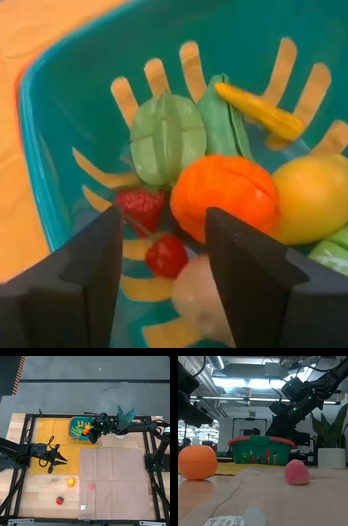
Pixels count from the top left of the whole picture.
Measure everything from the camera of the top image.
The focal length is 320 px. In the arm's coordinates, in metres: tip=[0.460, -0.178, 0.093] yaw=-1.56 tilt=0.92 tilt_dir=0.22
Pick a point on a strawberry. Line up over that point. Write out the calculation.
Strawberry: pixel (140, 205)
Going straight down, the gripper lands at: (190, 271)
Error right in the picture ≈ -0.028 m
Error up in the picture ≈ 0.041 m
Picture right, in the arm's axes = (cos(yaw), sin(yaw)) = (cos(-1.56), sin(-1.56)) = (0.011, -1.000)
Picture up, in the arm's axes = (-sin(yaw), cos(yaw)) = (1.000, 0.011)
Move = error right · picture right + error up · picture up = -0.028 · (0.011, -1.000) + 0.041 · (1.000, 0.011) = (0.041, 0.028) m
Target = tip + move = (0.460, -0.178) + (0.041, 0.028) = (0.501, -0.150) m
Distance to move = √(0.041² + 0.028²) = 0.050 m
Already lined up (within 0.02 m)? 0.050 ≥ 0.02, so no
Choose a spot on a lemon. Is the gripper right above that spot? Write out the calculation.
Lemon: pixel (313, 197)
Going straight down, the gripper lands at: (190, 271)
Error right in the picture ≈ 0.064 m
Error up in the picture ≈ 0.028 m
Picture right, in the arm's axes = (cos(yaw), sin(yaw)) = (cos(-1.56), sin(-1.56)) = (0.011, -1.000)
Picture up, in the arm's axes = (-sin(yaw), cos(yaw)) = (1.000, 0.011)
Move = error right · picture right + error up · picture up = 0.064 · (0.011, -1.000) + 0.028 · (1.000, 0.011) = (0.029, -0.064) m
Target = tip + move = (0.460, -0.178) + (0.029, -0.064) = (0.489, -0.242) m
Distance to move = √(0.029² + (-0.064)²) = 0.070 m
Lined up (within 0.02 m)? 0.070 ≥ 0.02, so no
